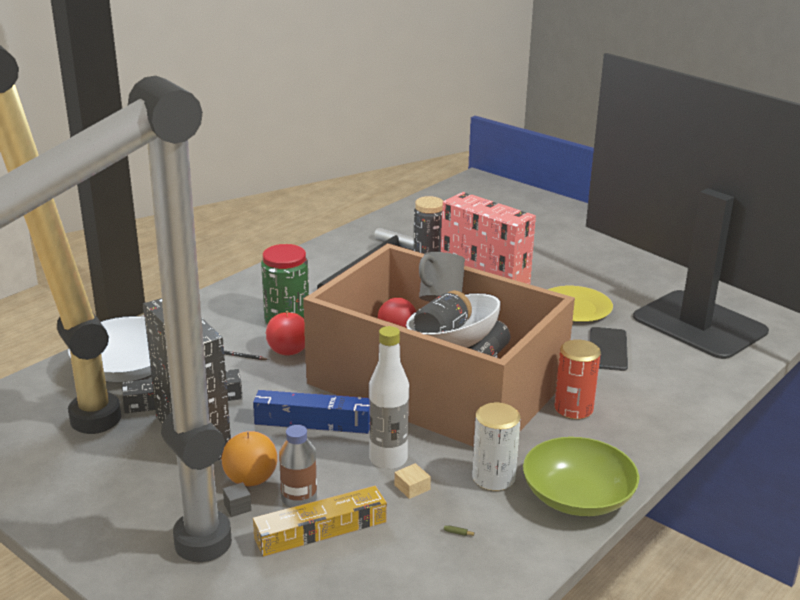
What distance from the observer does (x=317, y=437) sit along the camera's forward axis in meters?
1.710

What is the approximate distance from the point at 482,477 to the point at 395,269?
513 mm

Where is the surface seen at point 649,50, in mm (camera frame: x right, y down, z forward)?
(1060, -1060, 4462)

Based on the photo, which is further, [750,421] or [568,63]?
[568,63]

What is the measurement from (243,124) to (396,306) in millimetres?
2880

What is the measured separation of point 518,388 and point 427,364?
0.150 meters

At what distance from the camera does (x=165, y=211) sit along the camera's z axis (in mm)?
1216

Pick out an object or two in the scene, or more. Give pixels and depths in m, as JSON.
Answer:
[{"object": "monitor", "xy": [700, 194], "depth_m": 1.918}, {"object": "bottle", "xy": [389, 404], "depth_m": 1.582}]

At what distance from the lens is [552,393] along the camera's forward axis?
1.819m

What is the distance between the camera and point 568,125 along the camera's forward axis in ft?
16.570

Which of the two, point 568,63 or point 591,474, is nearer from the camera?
point 591,474

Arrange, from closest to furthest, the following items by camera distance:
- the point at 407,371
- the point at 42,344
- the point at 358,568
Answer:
1. the point at 358,568
2. the point at 407,371
3. the point at 42,344

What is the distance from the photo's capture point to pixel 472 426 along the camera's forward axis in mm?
1676

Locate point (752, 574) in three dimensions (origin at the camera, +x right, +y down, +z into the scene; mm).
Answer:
(881, 686, 2624)

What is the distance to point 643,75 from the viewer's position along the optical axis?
196.2 centimetres

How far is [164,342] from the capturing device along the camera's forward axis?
1611 millimetres

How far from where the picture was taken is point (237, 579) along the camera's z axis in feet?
4.667

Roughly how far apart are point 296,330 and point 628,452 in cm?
62.1
